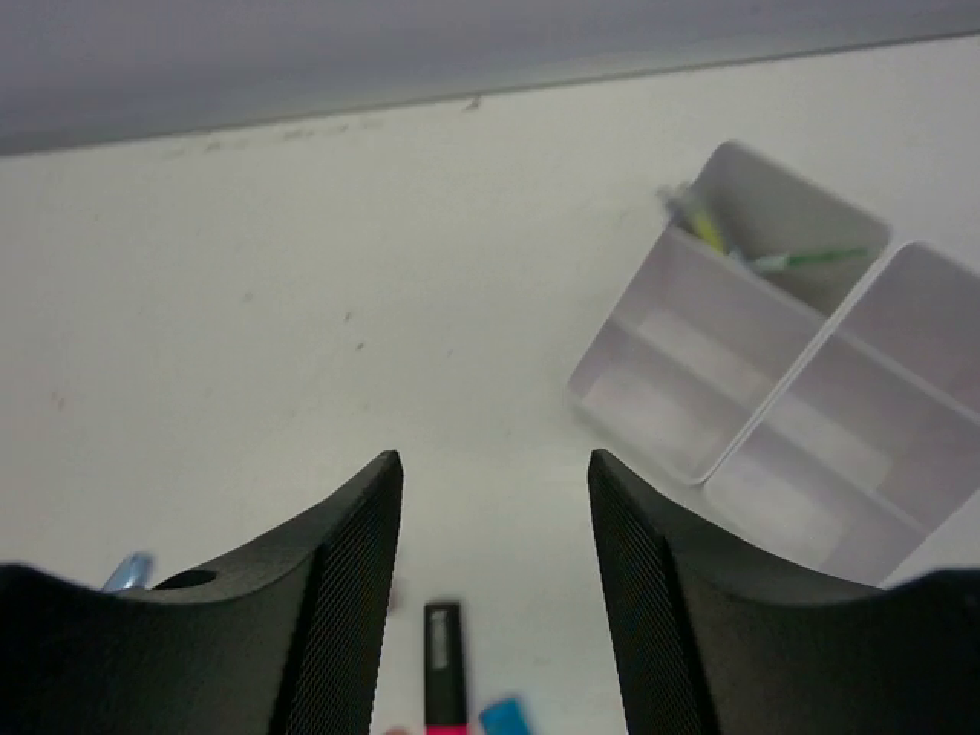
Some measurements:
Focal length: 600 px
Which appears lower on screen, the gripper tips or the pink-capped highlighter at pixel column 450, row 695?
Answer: In the image, the pink-capped highlighter at pixel column 450, row 695 appears lower than the gripper tips.
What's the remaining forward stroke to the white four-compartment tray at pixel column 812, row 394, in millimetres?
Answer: Around 110 millimetres forward.
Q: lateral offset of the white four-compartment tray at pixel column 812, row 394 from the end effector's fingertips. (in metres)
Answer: 0.16 metres to the right, roughly.
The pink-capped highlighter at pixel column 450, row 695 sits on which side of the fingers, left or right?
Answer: The pink-capped highlighter at pixel column 450, row 695? left.
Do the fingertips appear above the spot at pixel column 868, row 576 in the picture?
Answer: Yes.
